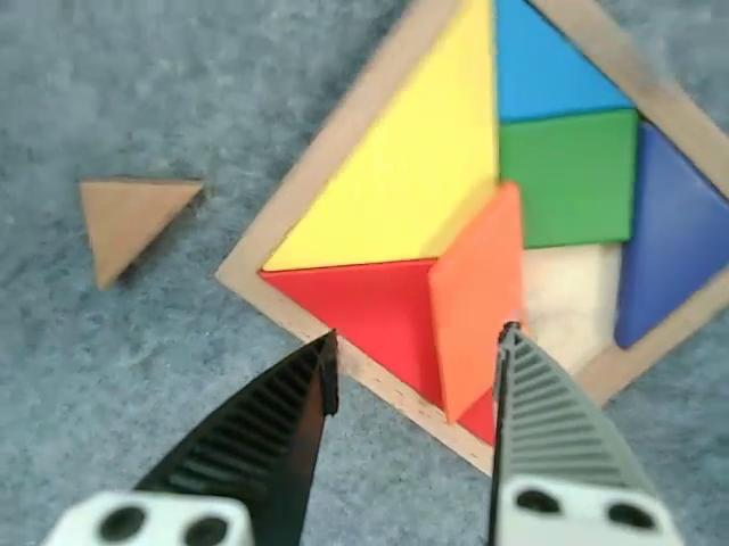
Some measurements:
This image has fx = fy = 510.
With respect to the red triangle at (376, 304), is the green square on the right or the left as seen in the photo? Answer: right
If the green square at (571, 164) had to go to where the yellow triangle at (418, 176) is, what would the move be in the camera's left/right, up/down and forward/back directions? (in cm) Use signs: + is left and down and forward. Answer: [4.0, 0.3, 0.3]
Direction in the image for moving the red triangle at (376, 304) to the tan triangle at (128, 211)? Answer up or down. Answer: up
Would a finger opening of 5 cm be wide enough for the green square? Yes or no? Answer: yes
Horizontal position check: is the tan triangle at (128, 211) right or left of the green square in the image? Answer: left
